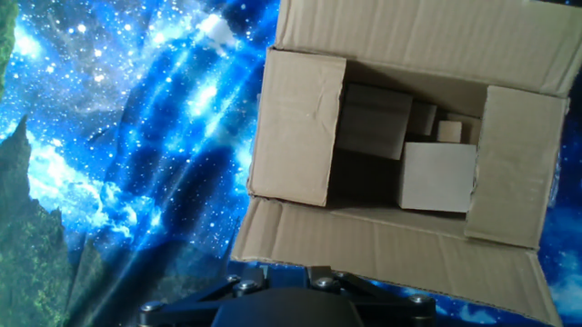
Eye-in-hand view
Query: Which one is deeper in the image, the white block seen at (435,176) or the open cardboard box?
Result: The white block
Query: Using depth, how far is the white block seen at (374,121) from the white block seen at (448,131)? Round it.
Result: 9 centimeters
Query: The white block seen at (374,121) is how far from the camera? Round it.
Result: 36 centimeters
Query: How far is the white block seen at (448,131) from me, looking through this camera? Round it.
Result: 40 centimeters
